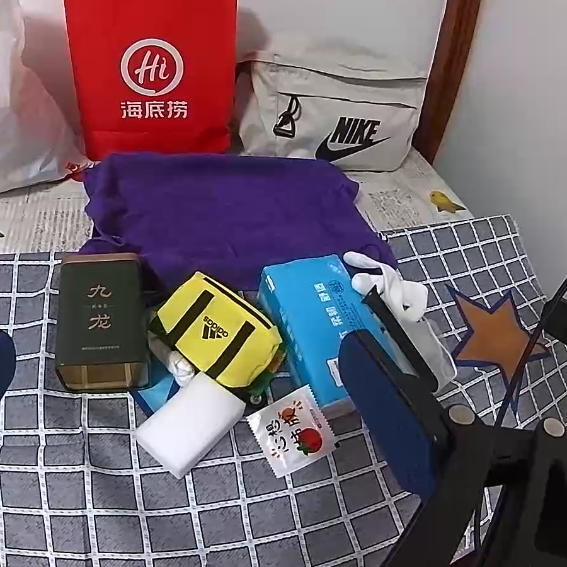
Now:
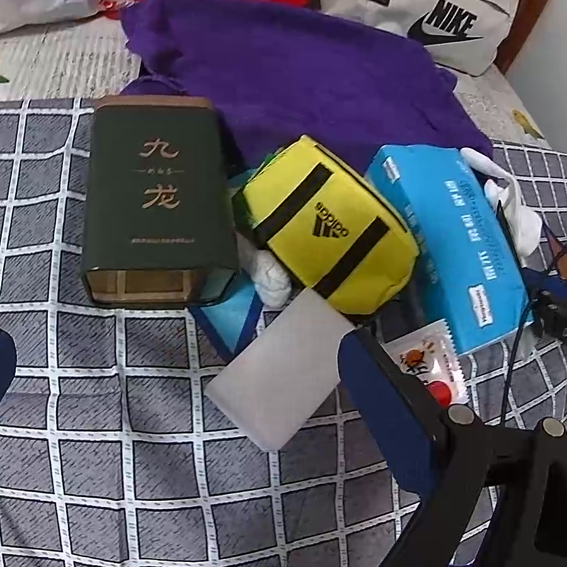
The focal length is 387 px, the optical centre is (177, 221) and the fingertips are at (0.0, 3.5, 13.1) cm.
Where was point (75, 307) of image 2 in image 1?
[55, 392]
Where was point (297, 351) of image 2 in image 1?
[190, 412]
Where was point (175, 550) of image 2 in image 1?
[121, 544]
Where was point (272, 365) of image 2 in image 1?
[174, 420]
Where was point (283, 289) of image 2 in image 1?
[188, 375]
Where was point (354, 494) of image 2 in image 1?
[258, 515]
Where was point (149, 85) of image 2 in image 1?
[98, 244]
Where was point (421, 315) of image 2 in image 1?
[298, 382]
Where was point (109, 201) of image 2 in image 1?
[68, 325]
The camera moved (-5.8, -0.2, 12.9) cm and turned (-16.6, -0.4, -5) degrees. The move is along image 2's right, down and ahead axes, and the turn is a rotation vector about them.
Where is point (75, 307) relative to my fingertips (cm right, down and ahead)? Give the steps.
In image 1: (55, 392)
Lens distortion: too large to triangulate
Depth ≈ 22.1 cm
Right of the camera ≈ -6.1 cm
Down from the camera ≈ 5.1 cm
From the fingertips = (right, down, depth) − fingertips = (-6.1, 5.1, 22.1) − (0.0, 3.5, 13.1) = (-6.1, 1.6, 9.0) cm
Between the fingers? no
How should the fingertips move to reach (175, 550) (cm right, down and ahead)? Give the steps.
In image 1: (121, 544)
Lens distortion: too large to triangulate
Depth ≈ 15.0 cm
Right of the camera ≈ -0.1 cm
Down from the camera ≈ 17.4 cm
From the fingertips = (right, down, depth) − fingertips = (-0.1, 17.4, 15.0) − (0.0, 3.5, 13.1) = (-0.1, 13.9, 1.9) cm
Between the fingers? no
